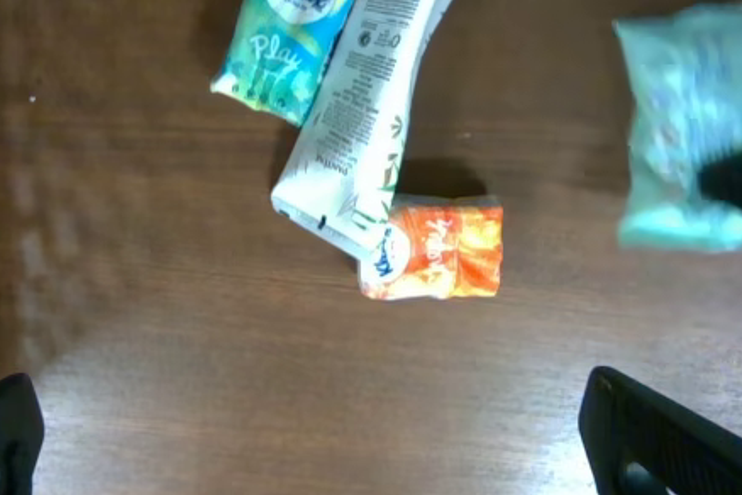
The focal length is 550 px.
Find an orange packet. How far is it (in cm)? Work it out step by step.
Position in the image: (437, 251)
Opposite edges: (385, 248), (502, 248)
Size in pixels = 502 − 385 = 117 px
True size ≈ 6.1 cm
Depth = focal length × true size / size in pixels = 550 × 6.1 / 117 = 28.7 cm
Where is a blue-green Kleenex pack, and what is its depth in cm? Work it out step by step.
Position in the image: (285, 33)
Opposite edges: (237, 19), (329, 56)
Size in pixels = √((329 − 237)² + (56 − 19)²) = 99 px
True size ≈ 4.8 cm
Depth = focal length × true size / size in pixels = 550 × 4.8 / 99 = 26.7 cm
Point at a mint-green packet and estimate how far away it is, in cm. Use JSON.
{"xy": [697, 122], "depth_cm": 25.3}
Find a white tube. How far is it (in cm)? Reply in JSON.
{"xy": [375, 88], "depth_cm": 25.8}
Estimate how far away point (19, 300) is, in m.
0.34
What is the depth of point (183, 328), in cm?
33.7
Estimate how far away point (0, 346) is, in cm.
34.9
